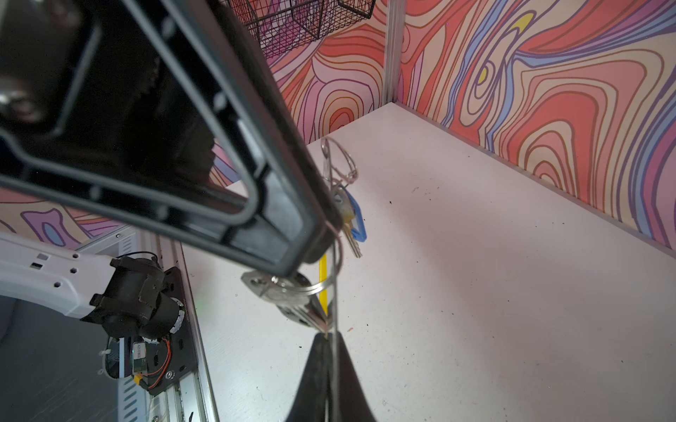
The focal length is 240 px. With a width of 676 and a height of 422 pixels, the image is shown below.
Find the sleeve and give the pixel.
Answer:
(323, 267)

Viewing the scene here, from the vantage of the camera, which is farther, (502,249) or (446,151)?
(446,151)

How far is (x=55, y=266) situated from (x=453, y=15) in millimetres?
826

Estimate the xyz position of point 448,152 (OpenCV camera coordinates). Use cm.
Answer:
(31.3, -13.7, 59.5)

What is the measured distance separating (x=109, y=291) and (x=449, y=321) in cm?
48.0

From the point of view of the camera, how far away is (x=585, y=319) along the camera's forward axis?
0.344m

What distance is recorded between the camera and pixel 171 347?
0.385 meters

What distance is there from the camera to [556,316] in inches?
13.83

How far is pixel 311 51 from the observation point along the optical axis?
598 millimetres

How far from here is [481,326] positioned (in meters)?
0.355

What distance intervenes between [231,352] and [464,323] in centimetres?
36.9

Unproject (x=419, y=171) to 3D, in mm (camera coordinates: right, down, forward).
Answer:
(227, -88, 568)

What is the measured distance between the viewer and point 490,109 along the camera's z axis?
1.833 ft

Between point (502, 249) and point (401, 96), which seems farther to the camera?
point (401, 96)

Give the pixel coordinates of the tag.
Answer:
(358,216)

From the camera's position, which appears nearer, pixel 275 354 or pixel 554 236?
pixel 275 354

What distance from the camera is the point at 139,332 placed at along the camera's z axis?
0.366m

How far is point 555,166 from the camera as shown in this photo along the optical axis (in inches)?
19.60

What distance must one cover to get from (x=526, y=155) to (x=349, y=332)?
1.766 feet
